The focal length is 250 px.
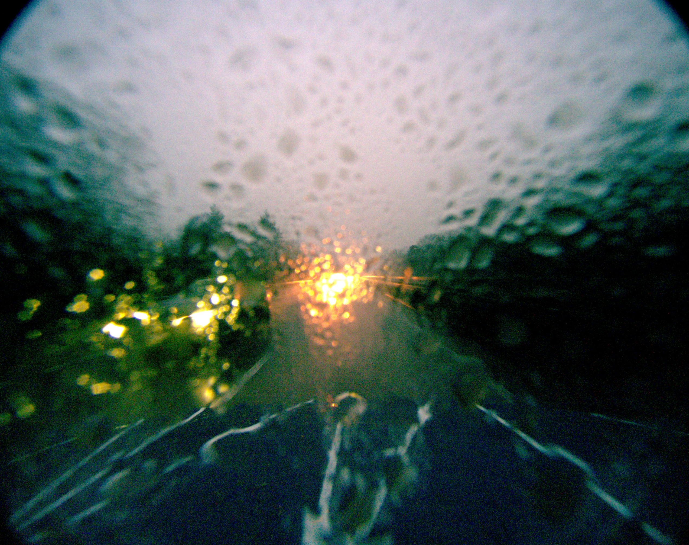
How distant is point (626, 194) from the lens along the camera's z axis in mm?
26148

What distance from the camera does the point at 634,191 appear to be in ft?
94.8

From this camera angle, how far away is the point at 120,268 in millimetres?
16736

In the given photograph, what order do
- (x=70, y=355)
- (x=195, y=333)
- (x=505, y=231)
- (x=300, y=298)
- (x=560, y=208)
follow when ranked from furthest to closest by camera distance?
(x=505, y=231), (x=560, y=208), (x=300, y=298), (x=70, y=355), (x=195, y=333)

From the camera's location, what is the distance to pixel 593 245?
3527 cm

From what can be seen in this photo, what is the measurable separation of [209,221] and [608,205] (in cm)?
7116

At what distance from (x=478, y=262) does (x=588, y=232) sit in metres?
28.4

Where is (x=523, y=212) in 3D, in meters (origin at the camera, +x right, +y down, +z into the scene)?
(36.12, -11.92, 49.57)

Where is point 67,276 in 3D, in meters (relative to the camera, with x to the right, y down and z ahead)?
(-18.03, 0.30, 16.27)

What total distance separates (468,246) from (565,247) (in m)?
18.0

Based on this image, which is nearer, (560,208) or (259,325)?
(259,325)

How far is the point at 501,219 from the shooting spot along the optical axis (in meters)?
46.8

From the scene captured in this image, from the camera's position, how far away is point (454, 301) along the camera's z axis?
8376 millimetres

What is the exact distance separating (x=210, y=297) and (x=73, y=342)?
4.15 m

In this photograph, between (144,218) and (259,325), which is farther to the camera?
(144,218)

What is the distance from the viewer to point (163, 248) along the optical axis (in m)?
46.7

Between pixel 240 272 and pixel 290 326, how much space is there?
76.6 feet

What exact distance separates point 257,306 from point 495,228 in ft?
172

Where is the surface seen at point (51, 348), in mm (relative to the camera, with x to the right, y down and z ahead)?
(-7789, 2034, 6621)

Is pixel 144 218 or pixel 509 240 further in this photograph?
pixel 509 240

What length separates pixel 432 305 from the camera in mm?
10944

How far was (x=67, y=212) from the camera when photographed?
94.0 ft

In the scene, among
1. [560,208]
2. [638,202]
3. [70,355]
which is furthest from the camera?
[560,208]
